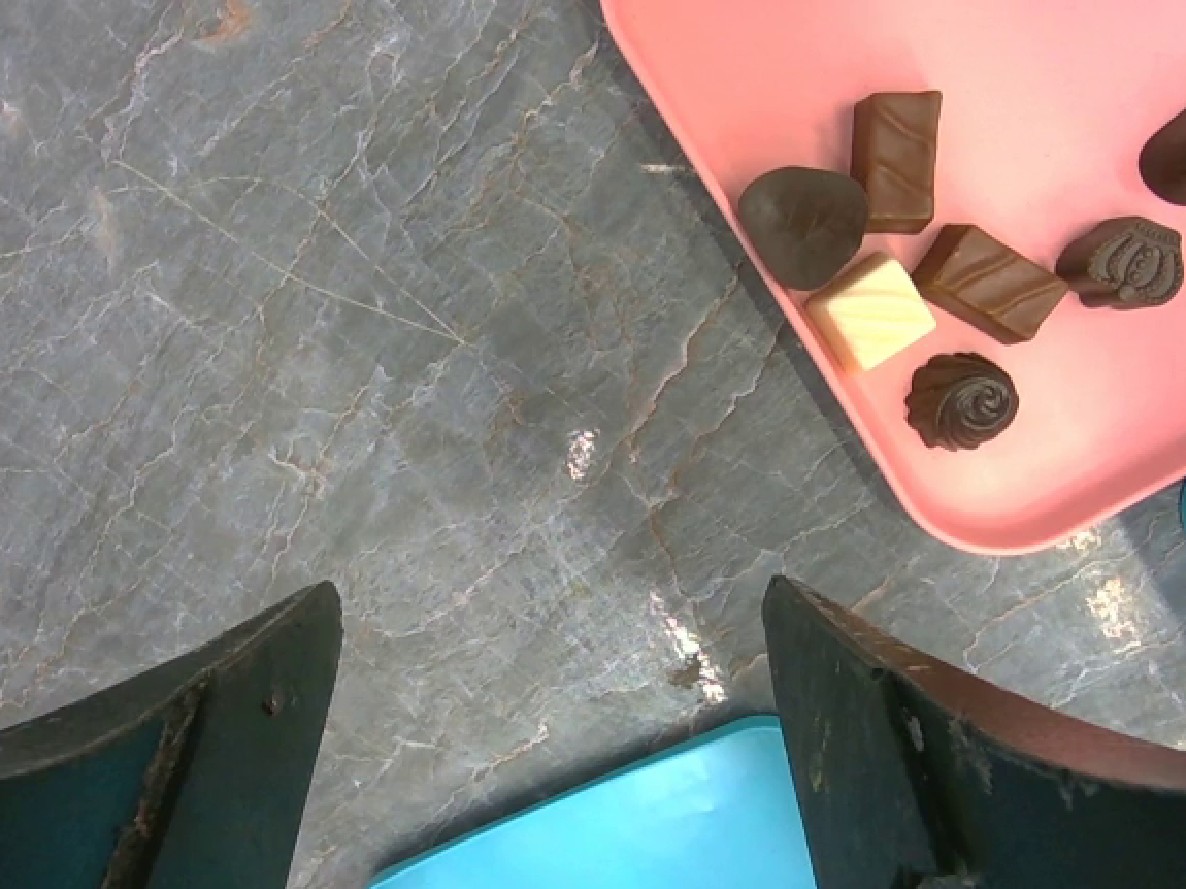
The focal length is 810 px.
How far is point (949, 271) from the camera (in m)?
0.217
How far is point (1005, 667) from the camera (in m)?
0.256
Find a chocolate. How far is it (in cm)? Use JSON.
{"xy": [972, 277], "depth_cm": 21.7}
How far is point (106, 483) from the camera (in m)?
0.283
